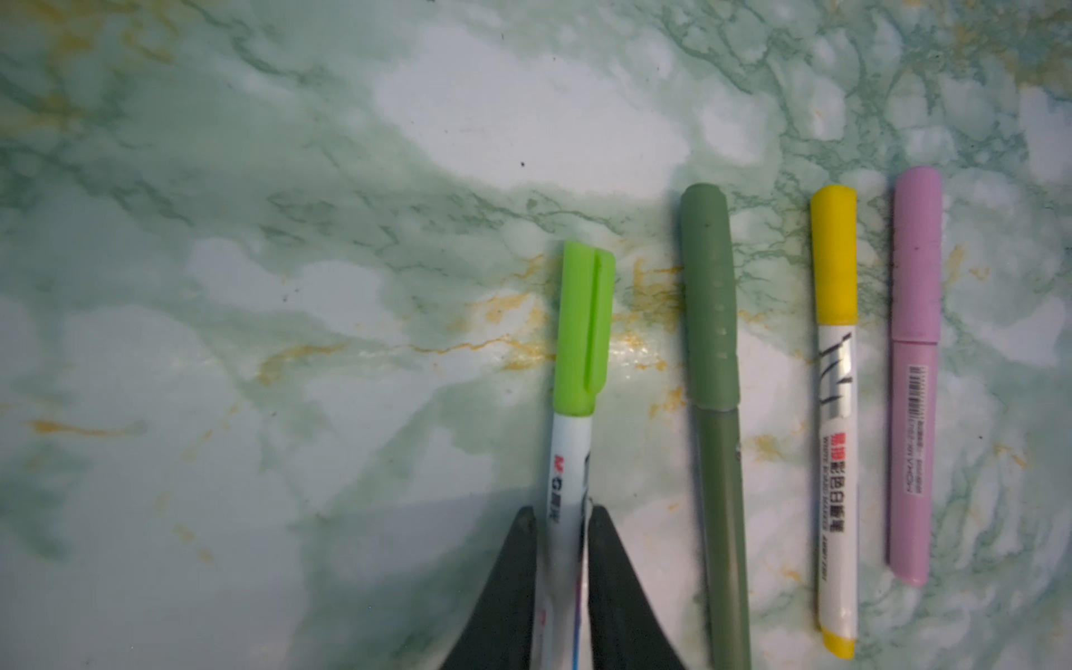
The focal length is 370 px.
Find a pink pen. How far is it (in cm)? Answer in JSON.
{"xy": [917, 194], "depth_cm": 13.1}
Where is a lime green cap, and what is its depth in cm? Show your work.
Location: (586, 305)
Edge pixels: (559, 327), (609, 331)
Apparent size = sqrt((609 - 559)^2 + (331 - 327)^2) = 50 px
Physical size ≈ 1.3 cm
Distance = focal length * physical size / apparent size = 370 * 1.3 / 50 = 9.6 cm
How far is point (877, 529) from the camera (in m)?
0.14
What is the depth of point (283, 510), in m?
0.08
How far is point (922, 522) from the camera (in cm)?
13.0
